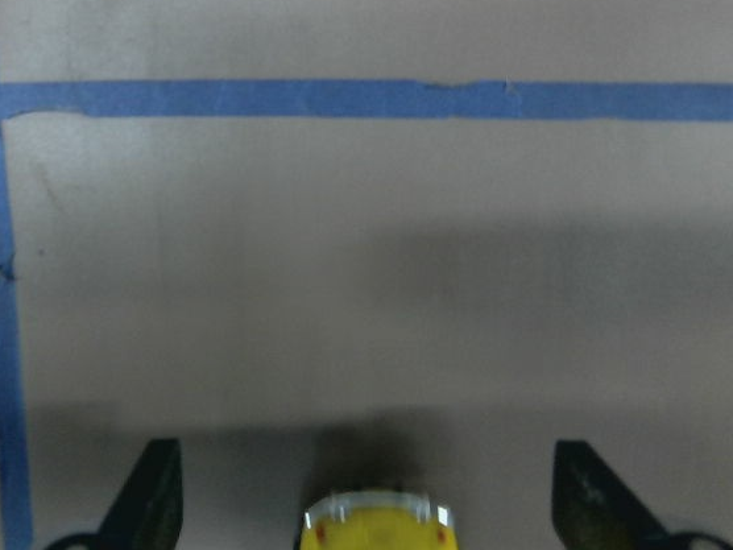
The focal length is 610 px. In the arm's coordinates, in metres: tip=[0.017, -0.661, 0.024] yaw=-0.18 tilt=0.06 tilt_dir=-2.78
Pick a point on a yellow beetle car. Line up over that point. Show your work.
Yellow beetle car: pixel (361, 520)
Where the gripper would land: (360, 413)
Error right in the image ≈ -0.001 m
Error up in the image ≈ -0.024 m
Image right, in the arm's axes = (cos(yaw), sin(yaw)) = (cos(-0.18), sin(-0.18)) = (0.984, -0.179)
Image up, in the arm's axes = (-sin(yaw), cos(yaw)) = (0.179, 0.984)
Move = error right * image right + error up * image up = -0.001 * (0.984, -0.179) + (-0.024) * (0.179, 0.984) = (-0.005, -0.023) m
New position = tip + move = (0.017, -0.661) + (-0.005, -0.023) = (0.012, -0.684) m
Length of the move = sqrt((-0.005)^2 + (-0.023)^2) = 0.024 m
Already lined up (within 0.02 m)? 0.024 >= 0.02, so no
